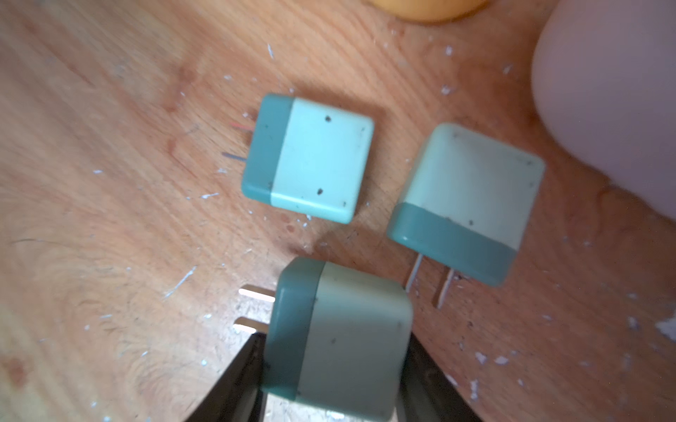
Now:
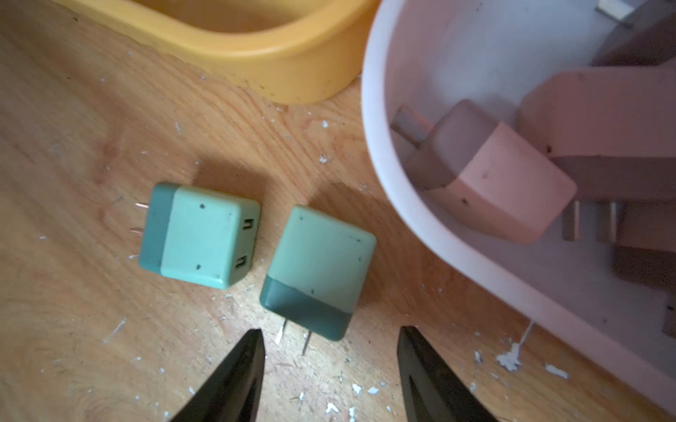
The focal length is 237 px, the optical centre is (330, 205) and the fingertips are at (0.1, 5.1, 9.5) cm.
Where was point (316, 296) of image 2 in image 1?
[476, 229]
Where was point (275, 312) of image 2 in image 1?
[414, 249]
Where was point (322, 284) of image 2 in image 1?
[484, 214]
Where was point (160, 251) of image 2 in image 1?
[271, 172]
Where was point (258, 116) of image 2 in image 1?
[368, 40]
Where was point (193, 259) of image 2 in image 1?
[313, 182]
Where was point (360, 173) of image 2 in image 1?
[490, 107]
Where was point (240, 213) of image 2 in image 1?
[373, 130]
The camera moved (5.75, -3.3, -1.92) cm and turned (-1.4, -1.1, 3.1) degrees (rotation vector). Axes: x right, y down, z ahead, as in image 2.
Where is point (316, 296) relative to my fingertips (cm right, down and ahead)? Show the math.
Same point in image 1: (476, 229)
Lens distortion: small
With the camera's turn undone = (476, 229) rotated by (1.4, 1.1, -3.1) degrees = (483, 215)
Parallax in x = 483 - 316 = 167 px
Pixels from centre = 483 - 330 = 153 px
Depth = (focal length * move right - pixels from centre * move ahead) / parallax = (237 * 5.75 - 153 * (-1.92)) / 167 = (1362.75 - (-293.76)) / 167 = 1656.51 / 167 = 9.9 cm
Right of the camera: about -0.6 cm
Down from the camera: about 3.5 cm
From the fingertips = (right, down, depth) - fingertips = (-0.6, 3.5, 9.9) - (0.1, 5.1, 9.5) = (-0.7, -1.6, 0.4) cm
Between the fingers? maybe
